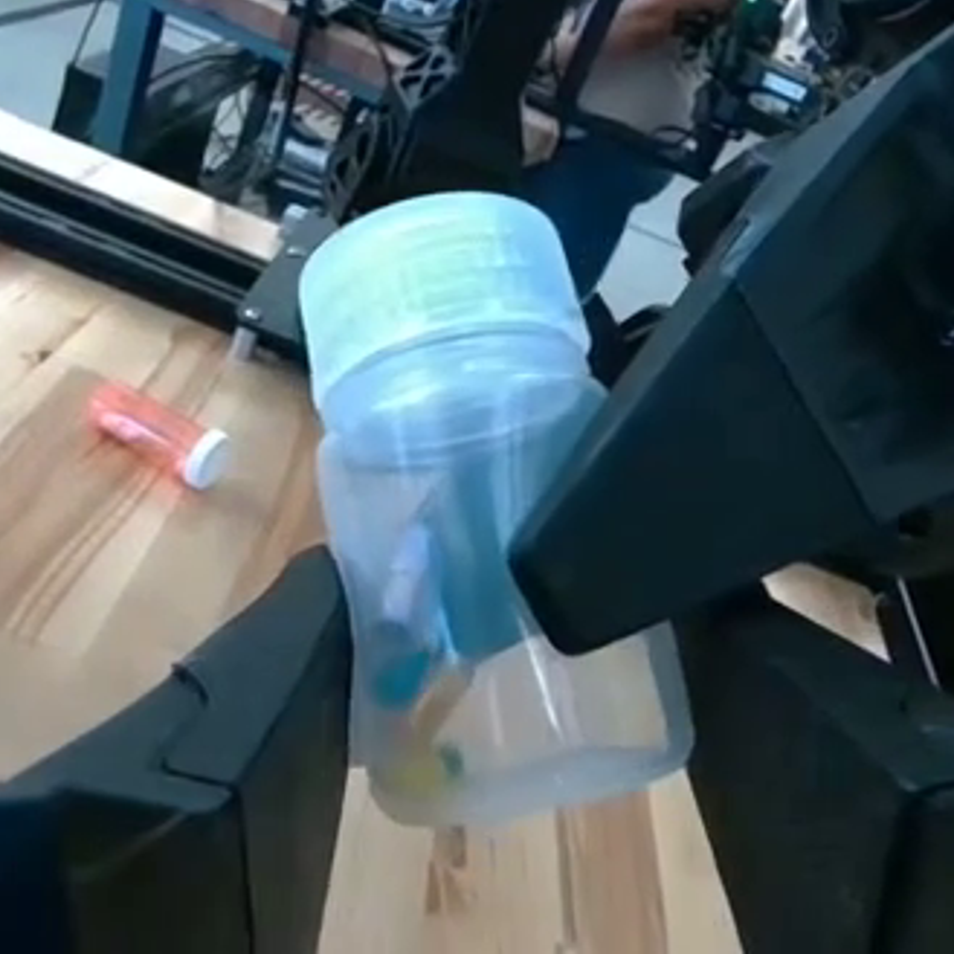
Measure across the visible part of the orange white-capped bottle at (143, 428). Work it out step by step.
Actual span ≈ 6.7 cm
Edge pixels: (92, 403), (222, 466)
Apparent span = √((222 - 92)² + (466 - 403)²) = 144 px
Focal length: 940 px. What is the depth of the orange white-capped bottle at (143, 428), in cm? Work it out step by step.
Depth = focal length · actual span / apparent span = 940 · 6.7 / 144 = 43.7 cm
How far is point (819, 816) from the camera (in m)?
0.072
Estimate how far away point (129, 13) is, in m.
1.433
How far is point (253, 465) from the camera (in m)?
0.448
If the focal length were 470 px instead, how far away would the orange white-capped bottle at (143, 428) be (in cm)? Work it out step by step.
Depth = focal length · actual span / apparent span = 470 · 6.7 / 144 = 21.9 cm
